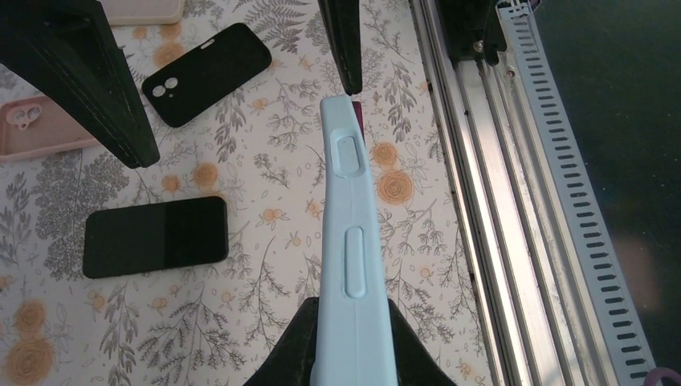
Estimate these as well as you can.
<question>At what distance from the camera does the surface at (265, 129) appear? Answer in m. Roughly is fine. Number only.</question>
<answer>0.41</answer>
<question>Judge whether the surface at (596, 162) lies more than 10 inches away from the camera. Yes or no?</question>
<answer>Yes</answer>
